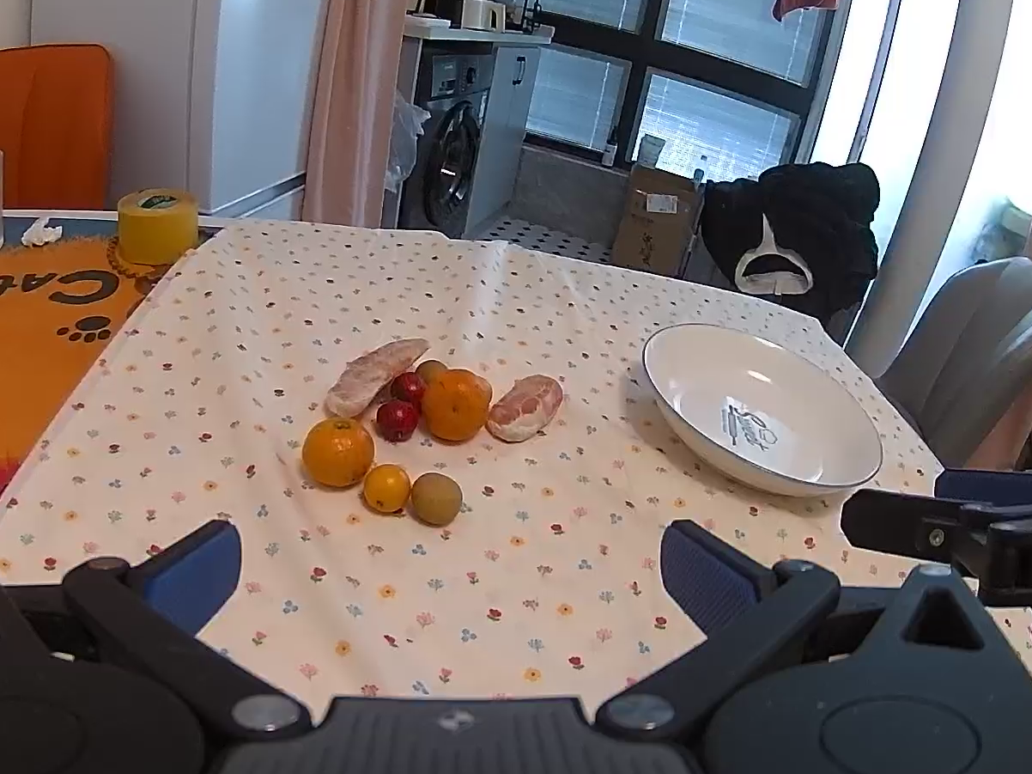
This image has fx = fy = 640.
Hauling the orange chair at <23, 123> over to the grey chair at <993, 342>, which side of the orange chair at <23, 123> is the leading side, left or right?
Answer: right
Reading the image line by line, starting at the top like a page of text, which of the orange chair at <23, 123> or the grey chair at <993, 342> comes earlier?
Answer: the orange chair
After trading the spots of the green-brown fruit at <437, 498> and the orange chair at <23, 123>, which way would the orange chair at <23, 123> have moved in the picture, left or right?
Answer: right
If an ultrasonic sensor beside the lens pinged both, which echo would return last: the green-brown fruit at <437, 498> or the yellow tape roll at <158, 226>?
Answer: the yellow tape roll
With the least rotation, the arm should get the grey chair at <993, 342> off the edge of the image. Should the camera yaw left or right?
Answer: left
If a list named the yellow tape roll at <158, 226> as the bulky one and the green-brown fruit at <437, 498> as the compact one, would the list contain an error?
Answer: no
